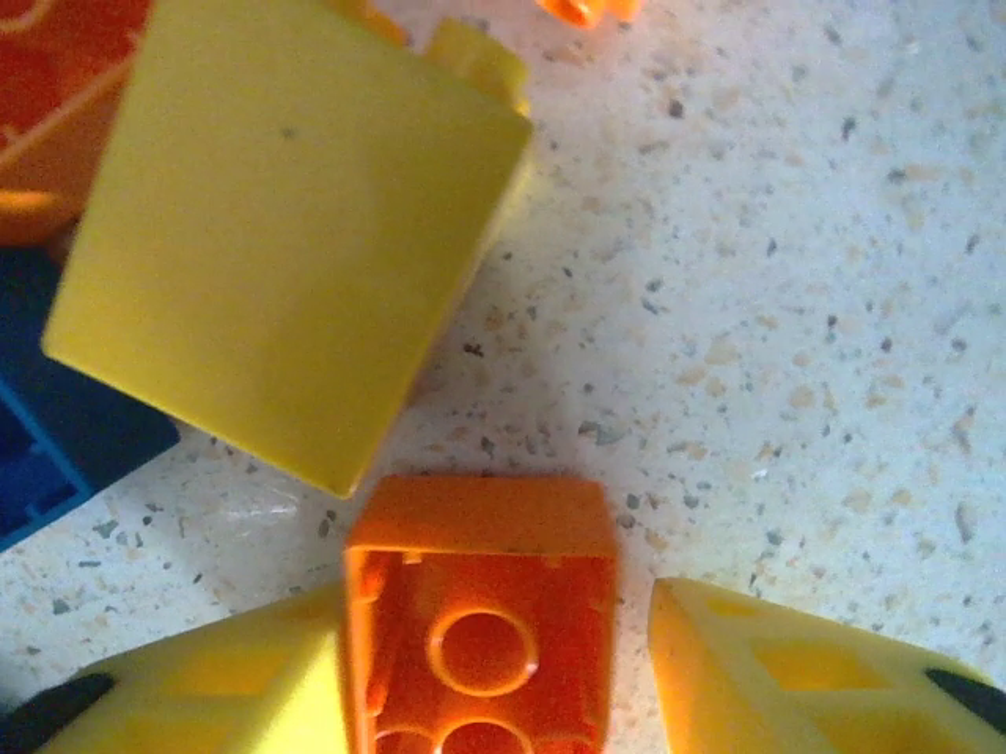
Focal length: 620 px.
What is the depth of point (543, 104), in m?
0.078
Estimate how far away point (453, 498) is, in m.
0.083
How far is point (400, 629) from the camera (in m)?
0.083
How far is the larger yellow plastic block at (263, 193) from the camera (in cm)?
5.1
